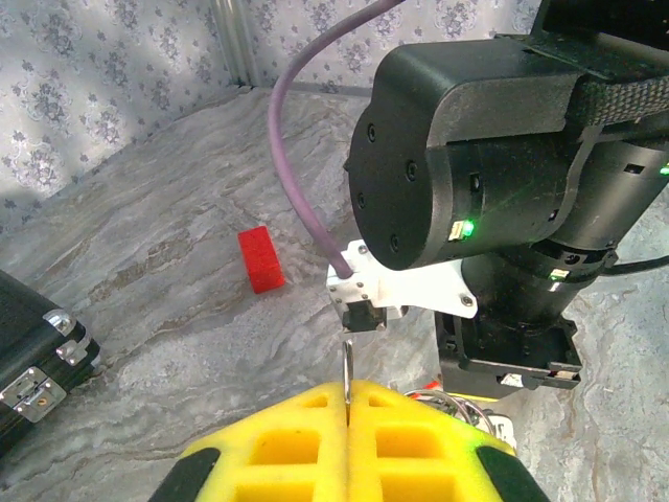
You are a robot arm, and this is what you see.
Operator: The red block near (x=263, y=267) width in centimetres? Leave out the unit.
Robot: 2.9
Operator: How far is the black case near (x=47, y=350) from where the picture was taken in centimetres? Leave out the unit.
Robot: 28.8
